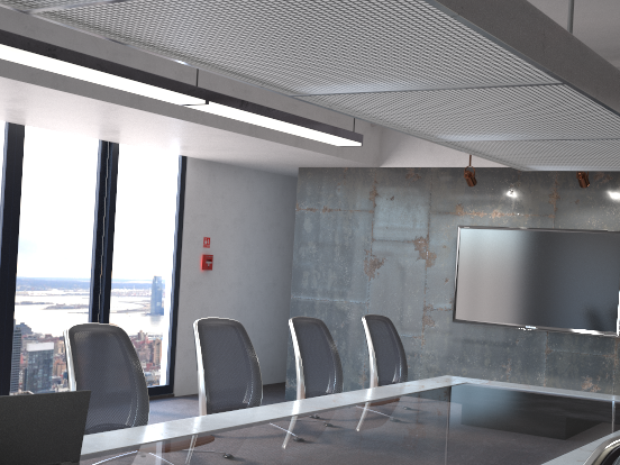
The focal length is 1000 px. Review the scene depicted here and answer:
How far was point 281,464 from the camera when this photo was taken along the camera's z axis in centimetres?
374

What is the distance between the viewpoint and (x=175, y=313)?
10.6m

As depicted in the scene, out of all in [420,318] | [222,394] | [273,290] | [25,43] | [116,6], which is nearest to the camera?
[116,6]

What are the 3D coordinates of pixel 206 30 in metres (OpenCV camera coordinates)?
(-0.37, -0.71, 3.56)

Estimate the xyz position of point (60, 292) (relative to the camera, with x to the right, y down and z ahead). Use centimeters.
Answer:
(-232, 56, 926)

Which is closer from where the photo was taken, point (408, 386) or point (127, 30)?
point (127, 30)

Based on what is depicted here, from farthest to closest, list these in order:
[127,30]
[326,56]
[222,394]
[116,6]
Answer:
[222,394] > [326,56] > [127,30] > [116,6]

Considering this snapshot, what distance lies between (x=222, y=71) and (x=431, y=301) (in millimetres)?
6087

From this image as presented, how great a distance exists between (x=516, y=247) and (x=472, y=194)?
74cm

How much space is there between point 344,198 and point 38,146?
10.7 feet

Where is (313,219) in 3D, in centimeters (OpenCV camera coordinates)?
(4, -14, 1077)

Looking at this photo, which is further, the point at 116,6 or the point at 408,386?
the point at 408,386

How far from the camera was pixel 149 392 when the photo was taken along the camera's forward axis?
10260 mm

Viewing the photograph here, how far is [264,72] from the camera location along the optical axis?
4277 millimetres

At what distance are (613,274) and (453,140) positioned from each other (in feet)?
11.7

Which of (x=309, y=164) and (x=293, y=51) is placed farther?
(x=309, y=164)

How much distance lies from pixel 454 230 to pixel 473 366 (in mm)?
1354

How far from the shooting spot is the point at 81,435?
3449 millimetres

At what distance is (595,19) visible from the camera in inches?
280

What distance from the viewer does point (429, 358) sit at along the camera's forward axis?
9957mm

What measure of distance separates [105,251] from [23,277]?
1.00m

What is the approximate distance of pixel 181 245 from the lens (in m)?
10.6

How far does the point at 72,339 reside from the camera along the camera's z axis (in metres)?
4.53
